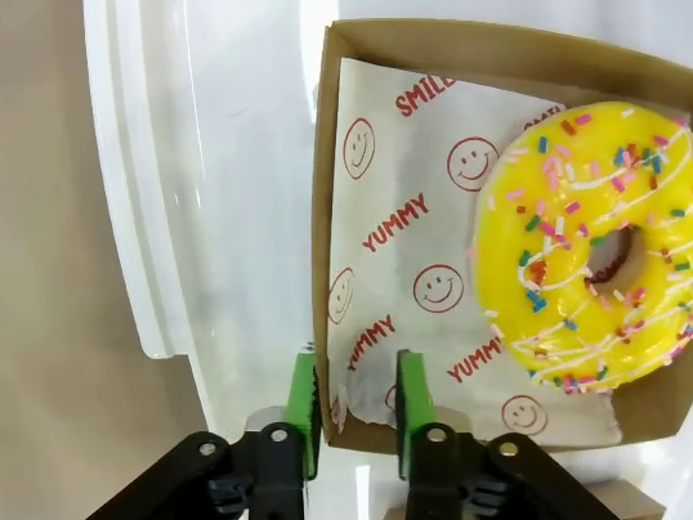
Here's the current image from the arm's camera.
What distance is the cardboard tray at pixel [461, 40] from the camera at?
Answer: 11.6 centimeters.
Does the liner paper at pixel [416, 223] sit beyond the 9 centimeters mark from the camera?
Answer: Yes.
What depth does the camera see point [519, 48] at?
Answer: 11.5 centimeters.
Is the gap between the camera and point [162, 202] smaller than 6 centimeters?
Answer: No.
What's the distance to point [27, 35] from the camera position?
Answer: 14.3 centimeters.
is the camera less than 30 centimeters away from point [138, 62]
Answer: Yes.
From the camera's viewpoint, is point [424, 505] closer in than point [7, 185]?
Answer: Yes.
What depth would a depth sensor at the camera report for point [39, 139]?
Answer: 15.8 centimeters.
